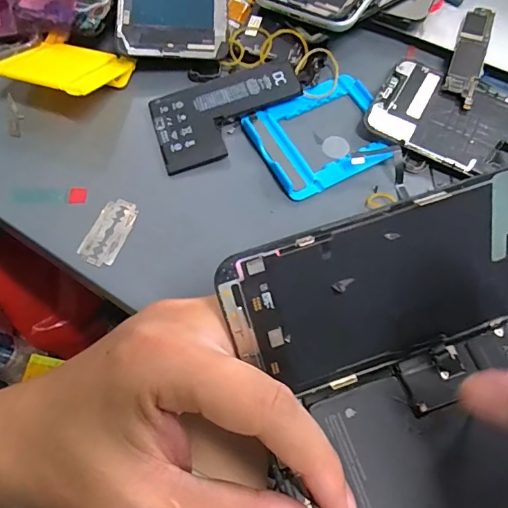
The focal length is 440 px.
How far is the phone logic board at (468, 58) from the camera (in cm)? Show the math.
Edges: (491, 9), (462, 108)
Actual size ≈ 6.8 cm
Size in pixels = √((491 − 462)² + (108 − 9)²) = 103 px
Distance from the camera = focal length × actual size / size in pixels = 440 × 6.8 / 103 = 29.0 cm
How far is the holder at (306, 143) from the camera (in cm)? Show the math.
Edges: (255, 147), (372, 97)
Actual size ≈ 7.9 cm
Size in pixels = √((372 − 255)² + (147 − 97)²) = 127 px
Distance from the camera = focal length × actual size / size in pixels = 440 × 7.9 / 127 = 27.4 cm
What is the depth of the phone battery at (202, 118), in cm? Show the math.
Edges: (156, 138), (301, 89)
Actual size ≈ 9.7 cm
Size in pixels = √((301 − 156)² + (138 − 89)²) = 153 px
Distance from the camera = focal length × actual size / size in pixels = 440 × 9.7 / 153 = 27.9 cm
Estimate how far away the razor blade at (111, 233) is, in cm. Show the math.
Edges: (127, 201), (91, 264)
Actual size ≈ 4.2 cm
Size in pixels = √((127 − 91)² + (264 − 201)²) = 73 px
Distance from the camera = focal length × actual size / size in pixels = 440 × 4.2 / 73 = 25.3 cm
